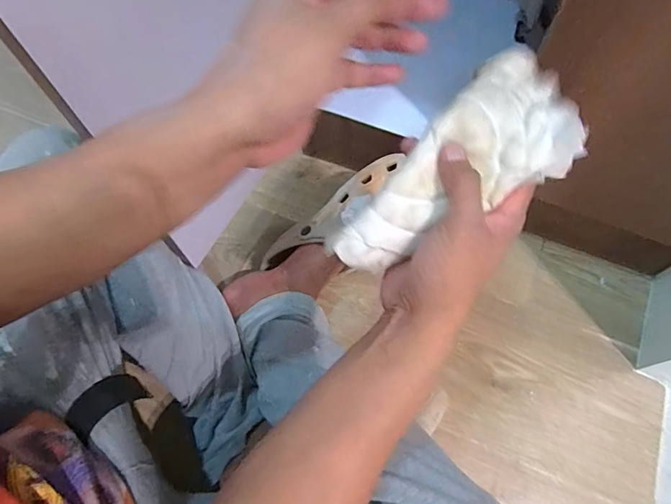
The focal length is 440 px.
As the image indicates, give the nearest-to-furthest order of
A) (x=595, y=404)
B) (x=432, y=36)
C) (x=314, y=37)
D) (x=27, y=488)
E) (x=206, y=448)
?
(x=314, y=37), (x=27, y=488), (x=206, y=448), (x=595, y=404), (x=432, y=36)

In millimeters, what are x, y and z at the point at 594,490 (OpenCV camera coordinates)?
(321, 296, 550)

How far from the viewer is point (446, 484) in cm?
34.4

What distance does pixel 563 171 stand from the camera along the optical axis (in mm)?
291

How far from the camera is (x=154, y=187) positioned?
0.24 metres

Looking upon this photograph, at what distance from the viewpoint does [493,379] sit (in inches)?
23.99

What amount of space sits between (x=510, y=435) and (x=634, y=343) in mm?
231

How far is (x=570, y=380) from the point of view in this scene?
1.995ft

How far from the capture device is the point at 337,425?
28.5 centimetres

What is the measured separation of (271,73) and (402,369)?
0.19 metres

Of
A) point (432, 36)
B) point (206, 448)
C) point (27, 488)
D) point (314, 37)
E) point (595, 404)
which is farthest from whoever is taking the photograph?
point (432, 36)

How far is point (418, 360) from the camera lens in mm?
285

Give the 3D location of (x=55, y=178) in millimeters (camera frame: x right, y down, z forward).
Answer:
(-153, -40, 241)

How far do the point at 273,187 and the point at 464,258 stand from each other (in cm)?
51.5

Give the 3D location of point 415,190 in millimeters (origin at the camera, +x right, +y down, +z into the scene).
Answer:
(53, -41, 297)

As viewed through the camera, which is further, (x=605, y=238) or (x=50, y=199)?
(x=605, y=238)

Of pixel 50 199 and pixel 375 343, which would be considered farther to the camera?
pixel 375 343

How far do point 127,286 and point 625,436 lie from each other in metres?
0.64

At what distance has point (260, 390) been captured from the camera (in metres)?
0.52

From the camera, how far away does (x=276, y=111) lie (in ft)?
0.74

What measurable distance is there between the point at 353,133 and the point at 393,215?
0.48 m

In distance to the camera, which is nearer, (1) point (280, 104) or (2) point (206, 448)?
(1) point (280, 104)

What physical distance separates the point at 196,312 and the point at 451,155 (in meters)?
0.36
